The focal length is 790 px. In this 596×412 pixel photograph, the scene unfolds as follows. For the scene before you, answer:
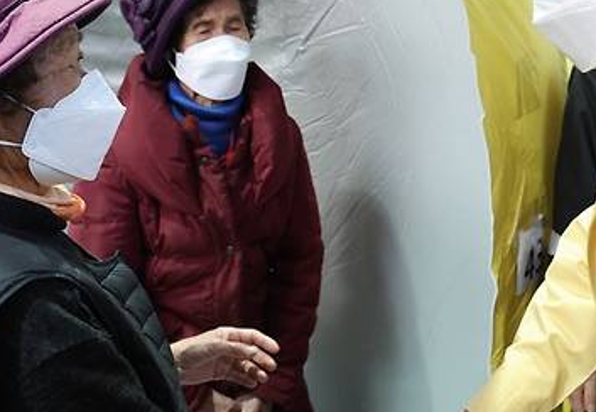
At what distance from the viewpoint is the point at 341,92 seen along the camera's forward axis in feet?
7.01

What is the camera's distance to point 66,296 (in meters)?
0.82

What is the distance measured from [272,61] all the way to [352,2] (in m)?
0.29

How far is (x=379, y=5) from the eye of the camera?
2.02 meters

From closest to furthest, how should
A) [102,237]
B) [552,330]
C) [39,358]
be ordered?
[39,358], [552,330], [102,237]

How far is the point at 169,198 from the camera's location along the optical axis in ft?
5.13

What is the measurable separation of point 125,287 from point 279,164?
0.69 meters

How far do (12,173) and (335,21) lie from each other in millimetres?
1300

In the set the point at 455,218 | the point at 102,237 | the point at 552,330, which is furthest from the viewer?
the point at 455,218

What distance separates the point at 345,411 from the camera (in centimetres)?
237

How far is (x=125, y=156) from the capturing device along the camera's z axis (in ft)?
5.15

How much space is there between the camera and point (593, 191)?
169 centimetres

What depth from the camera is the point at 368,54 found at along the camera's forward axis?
2.07m

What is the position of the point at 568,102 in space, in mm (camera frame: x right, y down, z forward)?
(624, -239, 1771)

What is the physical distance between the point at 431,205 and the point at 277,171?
0.54 m

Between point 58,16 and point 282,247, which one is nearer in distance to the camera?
point 58,16

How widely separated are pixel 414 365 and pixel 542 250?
0.53m

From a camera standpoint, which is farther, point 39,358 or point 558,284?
point 558,284

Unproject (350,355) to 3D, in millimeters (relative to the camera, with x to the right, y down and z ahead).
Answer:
(153, 427, 2305)

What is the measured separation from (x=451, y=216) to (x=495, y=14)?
57 centimetres

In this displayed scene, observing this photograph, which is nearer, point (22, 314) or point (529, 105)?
point (22, 314)

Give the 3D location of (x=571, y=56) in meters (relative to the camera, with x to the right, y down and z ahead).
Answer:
(0.37, -0.20, 1.03)

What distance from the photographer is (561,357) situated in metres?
1.22
